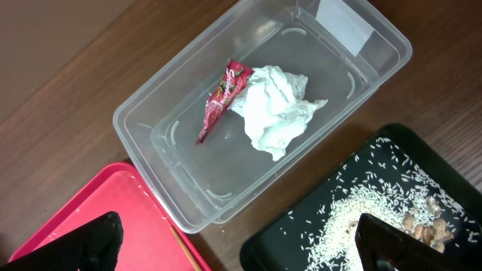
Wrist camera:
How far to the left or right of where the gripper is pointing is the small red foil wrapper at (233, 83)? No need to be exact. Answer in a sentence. Measured left/right from the fingertips, the small red foil wrapper at (233, 83) sits 1 cm to the left.
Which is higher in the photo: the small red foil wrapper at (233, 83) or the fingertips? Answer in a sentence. In the photo, the small red foil wrapper at (233, 83) appears higher than the fingertips.
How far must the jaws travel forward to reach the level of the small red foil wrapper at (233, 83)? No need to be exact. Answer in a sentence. The small red foil wrapper at (233, 83) lies ahead of the gripper tips, along the gripper axis, by 28 cm.
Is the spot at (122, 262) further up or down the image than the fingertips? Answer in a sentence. The spot at (122, 262) is further down in the image.
